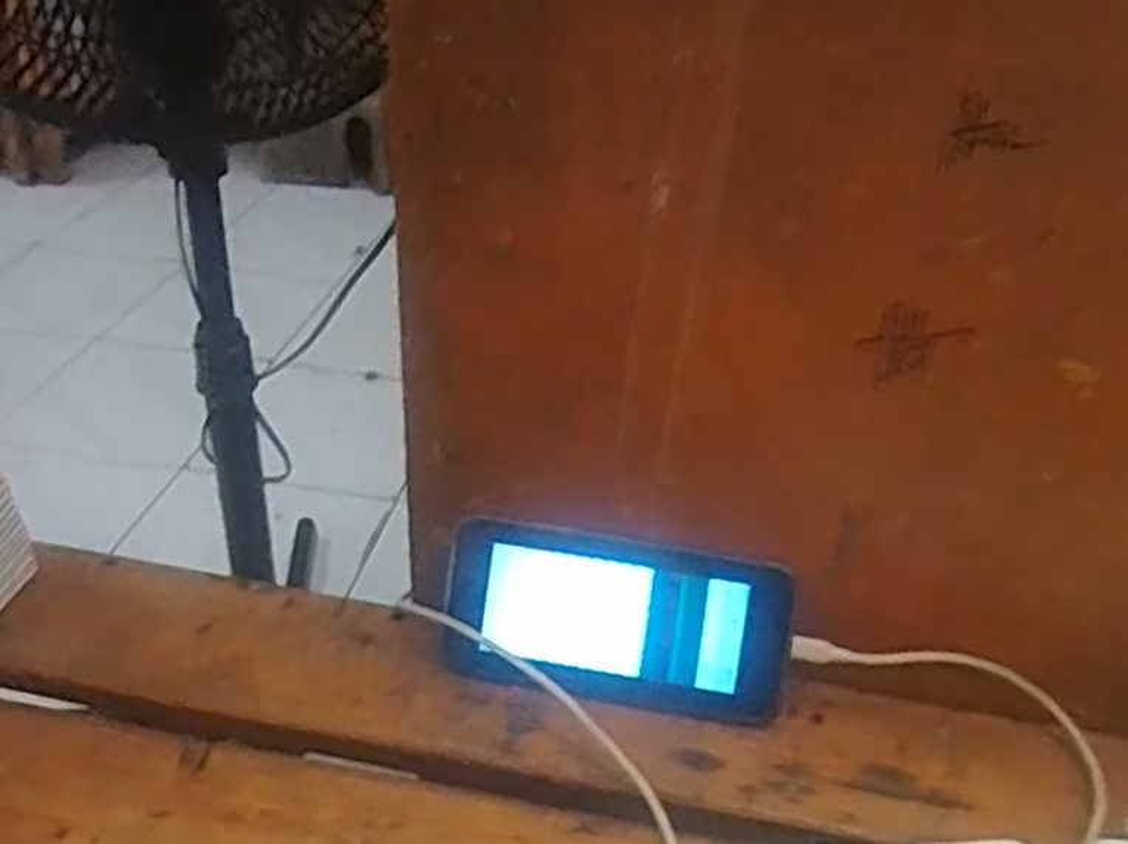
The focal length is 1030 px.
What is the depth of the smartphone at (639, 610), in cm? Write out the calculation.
Edge pixels: (448, 589), (790, 652)
Actual size parallel to the image plane ≈ 17.1 cm
Apparent size = √((790 − 448)² + (652 − 589)²) = 348 px
Distance = focal length × actual size ÷ apparent size = 1030 × 17.1 ÷ 348 = 50.6 cm
